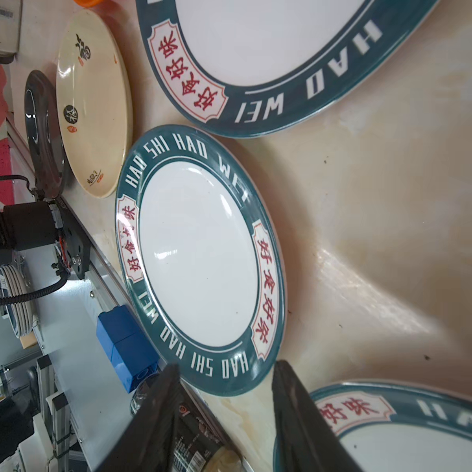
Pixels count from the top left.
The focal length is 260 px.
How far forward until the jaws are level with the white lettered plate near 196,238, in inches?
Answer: 4.2
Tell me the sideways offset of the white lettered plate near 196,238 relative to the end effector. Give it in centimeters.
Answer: left 1.9
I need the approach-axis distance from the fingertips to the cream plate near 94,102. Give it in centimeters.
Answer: 23.6
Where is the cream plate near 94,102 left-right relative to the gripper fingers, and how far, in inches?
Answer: left 5.2
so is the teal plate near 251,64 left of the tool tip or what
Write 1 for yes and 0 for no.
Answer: 0
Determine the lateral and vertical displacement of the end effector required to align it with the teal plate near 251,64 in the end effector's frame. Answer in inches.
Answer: right 0.6; up 3.8
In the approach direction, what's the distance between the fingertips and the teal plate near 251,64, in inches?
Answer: 3.7
